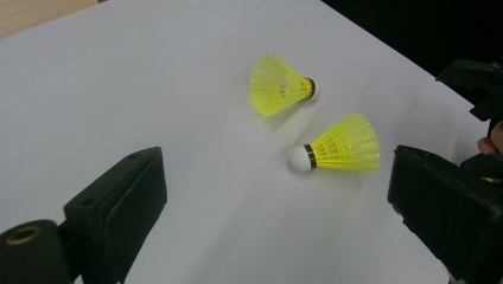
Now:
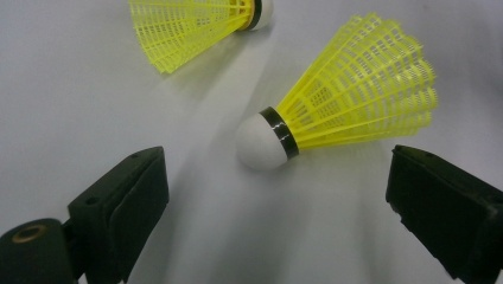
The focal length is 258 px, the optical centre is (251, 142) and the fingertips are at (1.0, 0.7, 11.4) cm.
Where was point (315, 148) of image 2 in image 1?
[325, 167]
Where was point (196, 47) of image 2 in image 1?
[277, 105]
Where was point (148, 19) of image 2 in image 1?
[257, 85]
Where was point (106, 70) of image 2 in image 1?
[232, 107]
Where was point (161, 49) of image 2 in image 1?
[260, 101]
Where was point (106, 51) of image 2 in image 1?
[233, 97]
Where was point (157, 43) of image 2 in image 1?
[258, 98]
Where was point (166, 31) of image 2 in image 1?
[264, 92]
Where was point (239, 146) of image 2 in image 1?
[290, 157]
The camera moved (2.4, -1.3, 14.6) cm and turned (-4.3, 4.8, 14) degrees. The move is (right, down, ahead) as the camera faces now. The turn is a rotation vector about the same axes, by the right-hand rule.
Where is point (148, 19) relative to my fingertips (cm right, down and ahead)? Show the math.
In image 1: (257, 85)
Lens distortion: small
With the camera's turn undone = (257, 85) rotated by (4.3, -4.8, -14) degrees = (219, 67)
Disparity in x = 219 - 148 = 71 px
Pixels from centre = 219 - 251 = -32 px
Depth = (focal length × move right - pixels from centre × move ahead) / disparity = (258 × 2.4 - (-32) × 14.6) / 71 = (619.2 - (-467.2)) / 71 = 1086.4 / 71 = 15.3 cm
Right of the camera = (x - centre x) × depth / focal length = (148 - 251) × 15.3 / 258 = -6.1 cm
Down from the camera = (y - centre y) × depth / focal length = (19 - 142) × 15.3 / 258 = -7.3 cm
Offset = (right, down, depth) - fingertips = (-6.1, -7.3, 15.3) - (1.0, 0.7, 11.4) = (-7.1, -8.0, 3.9) cm
Between the fingers? no
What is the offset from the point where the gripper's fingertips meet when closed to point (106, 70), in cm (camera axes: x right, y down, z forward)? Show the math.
In image 1: (232, 107)
Lens distortion: small
With the camera's turn undone = (232, 107) rotated by (4.3, -4.8, -14) degrees = (199, 95)
Disparity in x = 199 - 106 = 93 px
Pixels from centre = 199 - 251 = -52 px
Depth = (focal length × move right - pixels from centre × move ahead) / disparity = (258 × 2.4 - (-52) × 14.6) / 93 = (619.2 - (-759.2)) / 93 = 1378.4 / 93 = 14.8 cm
Right of the camera = (x - centre x) × depth / focal length = (106 - 251) × 14.8 / 258 = -8.3 cm
Down from the camera = (y - centre y) × depth / focal length = (70 - 142) × 14.8 / 258 = -4.1 cm
Offset = (right, down, depth) - fingertips = (-8.3, -4.1, 14.8) - (1.0, 0.7, 11.4) = (-9.3, -4.8, 3.4) cm
Between the fingers? no
